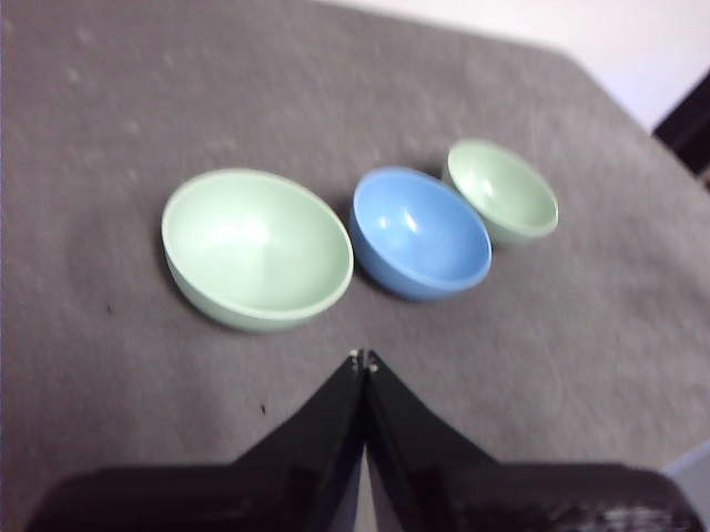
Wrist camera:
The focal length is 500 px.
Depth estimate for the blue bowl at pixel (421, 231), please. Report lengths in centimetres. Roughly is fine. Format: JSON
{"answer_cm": 50}
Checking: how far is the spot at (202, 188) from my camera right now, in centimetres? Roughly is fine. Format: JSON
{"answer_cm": 37}
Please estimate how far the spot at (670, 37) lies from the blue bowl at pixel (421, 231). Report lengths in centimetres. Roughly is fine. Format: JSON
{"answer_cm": 97}
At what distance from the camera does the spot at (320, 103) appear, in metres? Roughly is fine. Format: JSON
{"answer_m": 0.59}
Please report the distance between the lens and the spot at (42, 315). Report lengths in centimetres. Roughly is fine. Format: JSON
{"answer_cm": 32}
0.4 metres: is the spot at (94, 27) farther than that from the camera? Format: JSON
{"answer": true}
